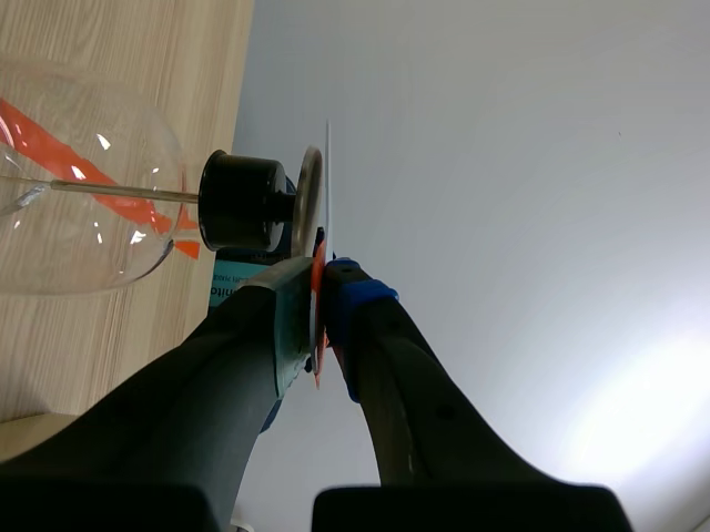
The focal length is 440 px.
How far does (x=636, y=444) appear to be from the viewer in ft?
4.837

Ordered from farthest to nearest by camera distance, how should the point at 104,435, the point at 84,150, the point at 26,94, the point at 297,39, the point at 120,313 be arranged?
1. the point at 297,39
2. the point at 120,313
3. the point at 84,150
4. the point at 26,94
5. the point at 104,435

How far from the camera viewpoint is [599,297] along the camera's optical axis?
44.95 inches

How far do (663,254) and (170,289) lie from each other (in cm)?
114.1

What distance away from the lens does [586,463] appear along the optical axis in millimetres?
1540

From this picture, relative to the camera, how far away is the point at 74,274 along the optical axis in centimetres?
28.4

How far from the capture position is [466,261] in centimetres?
109.0

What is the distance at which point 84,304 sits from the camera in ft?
0.978

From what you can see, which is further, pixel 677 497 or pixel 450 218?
pixel 677 497

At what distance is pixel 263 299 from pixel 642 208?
1.147m

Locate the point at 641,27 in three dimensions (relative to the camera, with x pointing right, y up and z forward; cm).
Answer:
(53.1, 44.9, 81.3)

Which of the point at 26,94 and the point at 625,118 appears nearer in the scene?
the point at 26,94

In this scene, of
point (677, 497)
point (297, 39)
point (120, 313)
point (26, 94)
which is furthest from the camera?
point (677, 497)

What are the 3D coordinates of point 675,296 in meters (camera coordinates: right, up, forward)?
(0.829, -0.088, 1.135)

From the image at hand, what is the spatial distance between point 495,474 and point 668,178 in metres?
1.155

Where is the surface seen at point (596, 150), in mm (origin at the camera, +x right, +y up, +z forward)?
(510, 246, 935)

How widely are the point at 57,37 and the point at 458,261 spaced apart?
0.951 metres

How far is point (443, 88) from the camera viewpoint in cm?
86.6

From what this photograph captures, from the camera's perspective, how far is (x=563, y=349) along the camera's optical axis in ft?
4.070

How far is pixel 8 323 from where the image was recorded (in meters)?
0.230

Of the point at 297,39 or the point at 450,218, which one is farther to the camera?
the point at 450,218

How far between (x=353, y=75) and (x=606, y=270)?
31.01 inches

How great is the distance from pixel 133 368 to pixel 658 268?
47.07 inches
